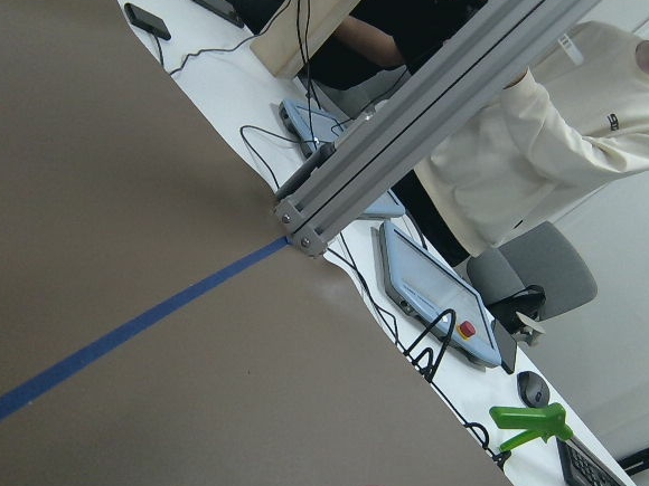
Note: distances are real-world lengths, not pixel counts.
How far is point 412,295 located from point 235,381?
56.8 cm

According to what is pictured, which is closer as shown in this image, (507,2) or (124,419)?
(124,419)

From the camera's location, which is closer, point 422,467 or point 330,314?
point 422,467

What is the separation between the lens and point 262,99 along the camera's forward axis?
105.9 centimetres

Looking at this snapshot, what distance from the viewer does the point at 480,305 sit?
3.639 feet

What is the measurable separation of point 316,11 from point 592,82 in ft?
2.381

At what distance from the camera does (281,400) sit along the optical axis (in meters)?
0.395

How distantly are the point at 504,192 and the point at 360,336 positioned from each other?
96.2 centimetres

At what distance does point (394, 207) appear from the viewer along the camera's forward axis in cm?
110.9

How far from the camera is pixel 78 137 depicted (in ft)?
1.380

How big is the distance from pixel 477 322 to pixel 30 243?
2.886ft

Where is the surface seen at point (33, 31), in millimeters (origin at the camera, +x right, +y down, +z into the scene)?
(-259, -188, 466)

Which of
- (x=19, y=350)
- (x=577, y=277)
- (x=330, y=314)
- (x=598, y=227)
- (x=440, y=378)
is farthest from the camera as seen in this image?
(x=598, y=227)

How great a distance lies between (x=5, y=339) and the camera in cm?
27.5

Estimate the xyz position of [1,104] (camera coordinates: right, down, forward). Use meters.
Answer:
(-0.235, -0.101, 0.382)

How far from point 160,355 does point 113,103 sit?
10.40 inches

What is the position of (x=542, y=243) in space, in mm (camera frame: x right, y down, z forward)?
(907, 0, 2153)

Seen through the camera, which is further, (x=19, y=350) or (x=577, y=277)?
(x=577, y=277)

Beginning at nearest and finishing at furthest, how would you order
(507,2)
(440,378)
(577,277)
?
(507,2) → (440,378) → (577,277)

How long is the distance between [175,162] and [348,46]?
1069 mm

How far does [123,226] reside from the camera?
39.3 cm

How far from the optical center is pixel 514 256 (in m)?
2.213

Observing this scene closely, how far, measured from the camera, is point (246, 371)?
0.388 meters
